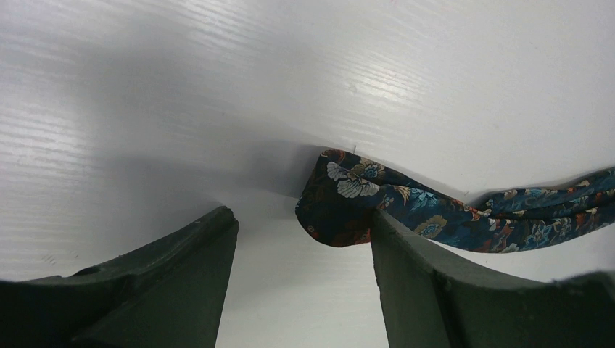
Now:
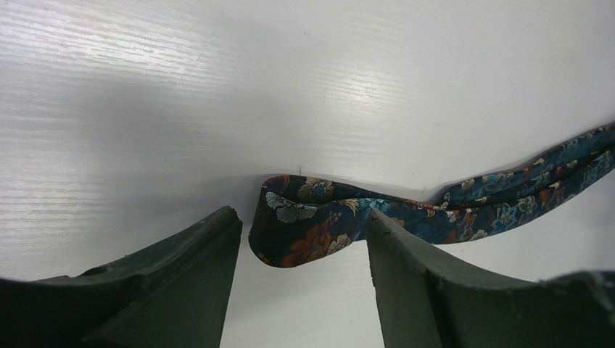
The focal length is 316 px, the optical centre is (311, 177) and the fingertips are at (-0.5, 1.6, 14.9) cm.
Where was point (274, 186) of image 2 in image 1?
[331, 158]
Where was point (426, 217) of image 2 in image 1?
[469, 221]
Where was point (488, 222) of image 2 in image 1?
[522, 236]
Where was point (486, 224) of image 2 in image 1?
[520, 238]
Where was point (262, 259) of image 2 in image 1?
[312, 234]
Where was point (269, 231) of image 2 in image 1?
[324, 205]
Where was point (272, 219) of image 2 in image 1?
[331, 191]
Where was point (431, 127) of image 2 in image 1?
[489, 129]
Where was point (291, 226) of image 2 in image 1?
[349, 202]
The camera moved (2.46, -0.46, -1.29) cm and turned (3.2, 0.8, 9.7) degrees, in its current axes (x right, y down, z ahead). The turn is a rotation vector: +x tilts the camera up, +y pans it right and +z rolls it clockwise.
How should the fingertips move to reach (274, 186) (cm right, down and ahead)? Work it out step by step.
Same point in image 1: (331, 158)
Lens distortion: small
Without the rotation = (331, 158) rotated by (-3.2, -0.8, -9.7) degrees = (325, 173)
Parallax in x = 325 - 274 = 51 px
Pixels from centre = 325 - 311 = 14 px
Depth = (focal length · move right - pixels from centre · move ahead) / parallax = (316 · 2.46 - 14 · (-1.29)) / 51 = (777.36 - (-18.06)) / 51 = 795.42 / 51 = 15.6 cm
Right of the camera = (x - centre x) · depth / focal length = (274 - 311) · 15.6 / 316 = -1.8 cm
Down from the camera = (y - centre y) · depth / focal length = (186 - 177) · 15.6 / 316 = 0.4 cm
From the fingertips = (right, down, depth) - fingertips = (-1.8, 0.4, 15.6) - (-0.5, 1.6, 14.9) = (-1.3, -1.2, 0.7) cm
Between the fingers? maybe
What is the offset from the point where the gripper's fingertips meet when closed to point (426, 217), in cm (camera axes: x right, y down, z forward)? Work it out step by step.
Same point in image 1: (469, 221)
Lens distortion: small
Without the rotation = (469, 221) rotated by (-3.2, -0.8, -9.7) degrees = (471, 212)
Parallax in x = 471 - 426 = 45 px
Pixels from centre = 471 - 311 = 160 px
Depth = (focal length · move right - pixels from centre · move ahead) / parallax = (316 · 2.46 - 160 · (-1.29)) / 45 = (777.36 - (-206.4)) / 45 = 983.76 / 45 = 21.9 cm
Right of the camera = (x - centre x) · depth / focal length = (426 - 311) · 21.9 / 316 = 8.0 cm
Down from the camera = (y - centre y) · depth / focal length = (217 - 177) · 21.9 / 316 = 2.8 cm
From the fingertips = (right, down, depth) - fingertips = (8.0, 2.8, 21.9) - (-0.5, 1.6, 14.9) = (8.5, 1.2, 7.0) cm
Between the fingers? no
